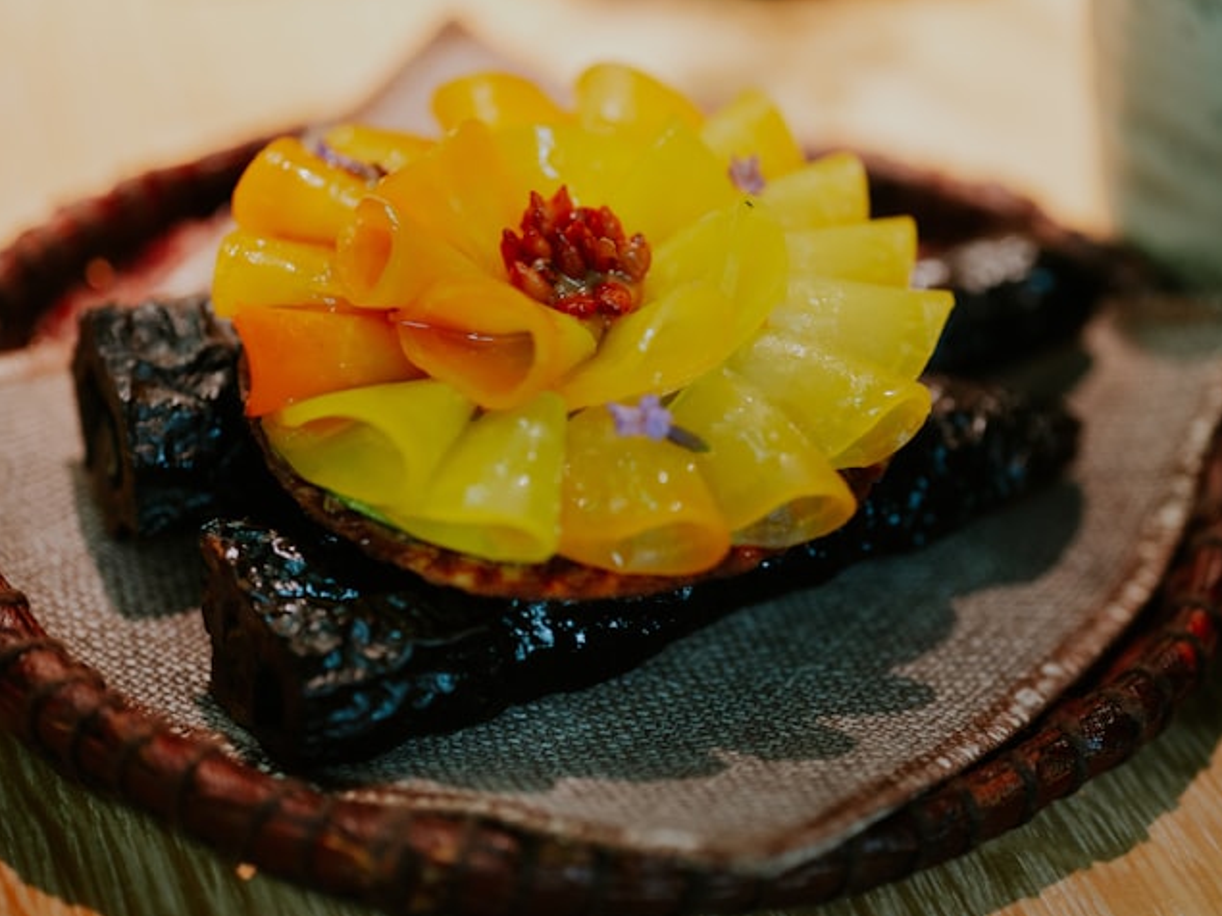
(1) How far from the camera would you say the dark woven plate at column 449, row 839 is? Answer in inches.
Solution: 9.4 in
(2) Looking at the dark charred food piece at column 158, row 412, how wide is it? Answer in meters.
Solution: 0.018 m
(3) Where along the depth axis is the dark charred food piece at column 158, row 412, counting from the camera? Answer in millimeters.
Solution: 271 mm
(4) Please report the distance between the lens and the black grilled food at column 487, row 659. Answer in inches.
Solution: 10.2 in
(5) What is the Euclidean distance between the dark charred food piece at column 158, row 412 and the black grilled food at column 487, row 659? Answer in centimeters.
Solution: 4.7 cm
